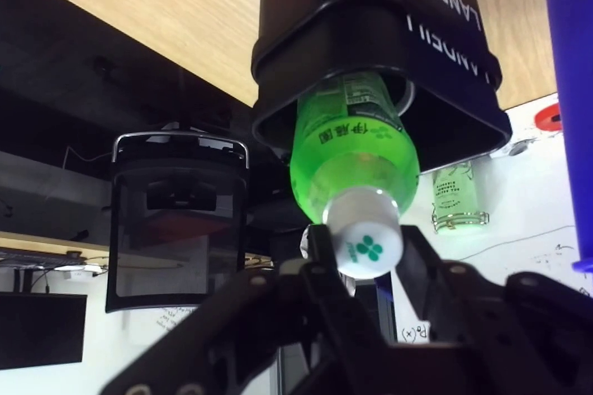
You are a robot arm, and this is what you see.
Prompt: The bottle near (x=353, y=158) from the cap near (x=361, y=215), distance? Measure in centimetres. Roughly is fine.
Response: From the bottle near (x=353, y=158) to the cap near (x=361, y=215) it is 4 cm.

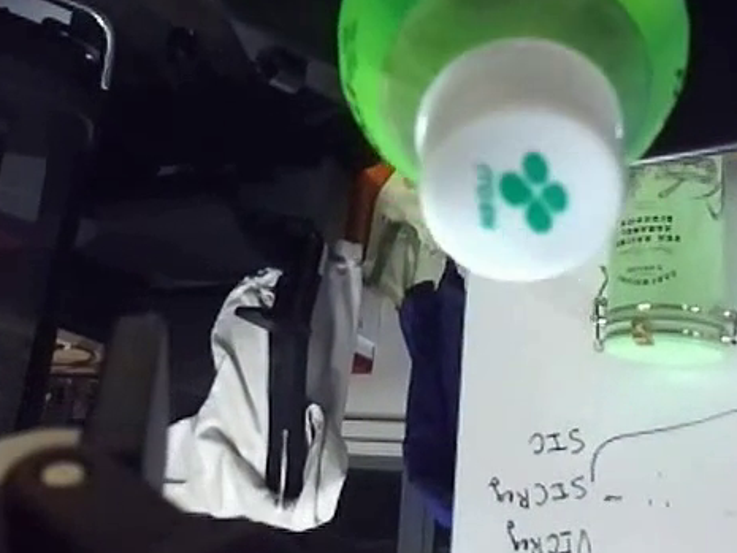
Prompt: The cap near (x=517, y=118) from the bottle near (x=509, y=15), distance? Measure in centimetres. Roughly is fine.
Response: From the cap near (x=517, y=118) to the bottle near (x=509, y=15) it is 3 cm.

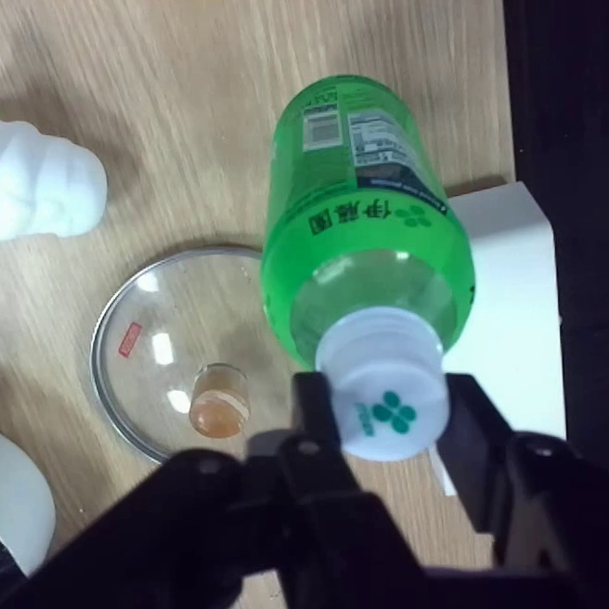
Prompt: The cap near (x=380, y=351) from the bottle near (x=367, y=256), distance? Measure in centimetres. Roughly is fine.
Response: From the cap near (x=380, y=351) to the bottle near (x=367, y=256) it is 3 cm.

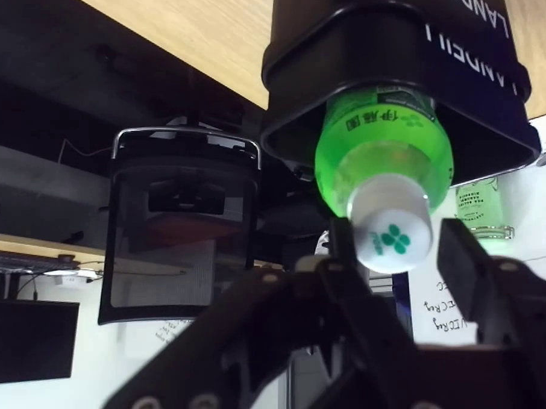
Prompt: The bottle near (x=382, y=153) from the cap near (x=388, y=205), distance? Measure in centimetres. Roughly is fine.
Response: From the bottle near (x=382, y=153) to the cap near (x=388, y=205) it is 3 cm.

